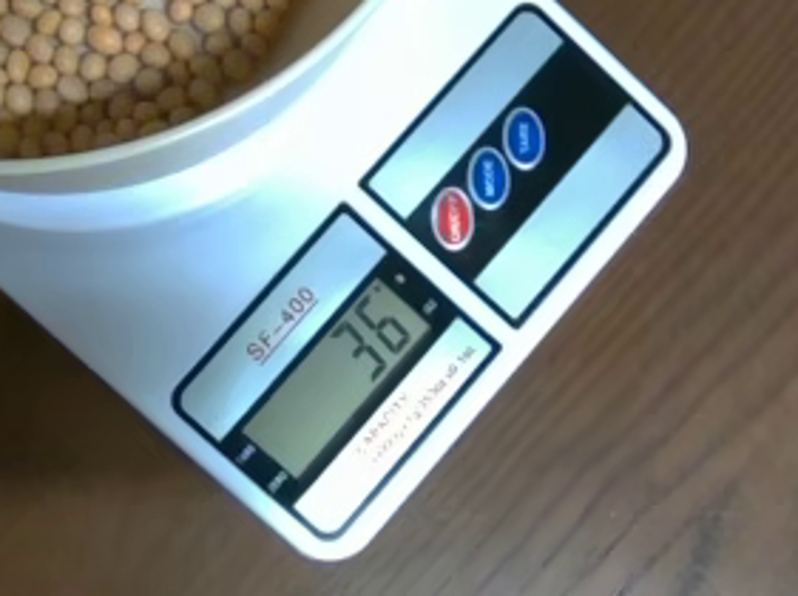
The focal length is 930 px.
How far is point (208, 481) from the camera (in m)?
0.25
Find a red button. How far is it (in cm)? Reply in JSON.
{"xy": [450, 205], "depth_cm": 24.2}
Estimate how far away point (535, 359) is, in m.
0.26
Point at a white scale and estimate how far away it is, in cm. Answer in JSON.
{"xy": [310, 322], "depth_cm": 23.7}
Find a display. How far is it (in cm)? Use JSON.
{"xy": [373, 339], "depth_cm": 23.8}
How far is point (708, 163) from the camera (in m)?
0.26
